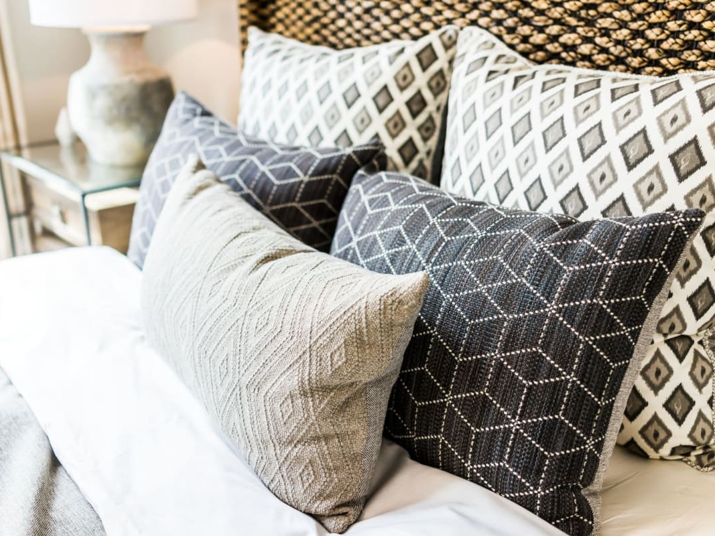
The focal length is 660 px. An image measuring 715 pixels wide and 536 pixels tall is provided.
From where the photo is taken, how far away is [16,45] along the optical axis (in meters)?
1.90

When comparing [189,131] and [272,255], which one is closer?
[272,255]

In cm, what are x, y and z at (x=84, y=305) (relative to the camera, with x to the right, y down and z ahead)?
(-46, 6, 109)

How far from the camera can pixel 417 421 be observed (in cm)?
81

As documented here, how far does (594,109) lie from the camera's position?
90cm

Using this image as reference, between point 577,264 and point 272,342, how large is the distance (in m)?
0.35

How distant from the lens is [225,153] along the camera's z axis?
122 cm

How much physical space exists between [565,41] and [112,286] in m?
0.91

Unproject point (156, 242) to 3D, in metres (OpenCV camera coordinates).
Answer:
(-0.31, -0.04, 1.00)

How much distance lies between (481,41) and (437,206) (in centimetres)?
45

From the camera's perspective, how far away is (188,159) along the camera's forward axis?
1.15 metres

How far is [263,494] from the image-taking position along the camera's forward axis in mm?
742

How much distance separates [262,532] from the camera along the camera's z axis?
0.69 metres

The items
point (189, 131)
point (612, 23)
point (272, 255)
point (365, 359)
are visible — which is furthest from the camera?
point (189, 131)

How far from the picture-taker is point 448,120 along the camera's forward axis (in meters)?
1.13

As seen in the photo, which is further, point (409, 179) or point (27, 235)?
point (27, 235)

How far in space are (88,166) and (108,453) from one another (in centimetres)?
118

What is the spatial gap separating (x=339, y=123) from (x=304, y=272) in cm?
59

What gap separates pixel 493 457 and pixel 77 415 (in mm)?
532

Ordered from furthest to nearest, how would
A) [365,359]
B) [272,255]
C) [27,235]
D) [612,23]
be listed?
[27,235]
[612,23]
[272,255]
[365,359]

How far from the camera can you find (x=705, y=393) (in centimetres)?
86

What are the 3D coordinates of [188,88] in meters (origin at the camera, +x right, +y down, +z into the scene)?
(-0.56, -0.60, 2.18)
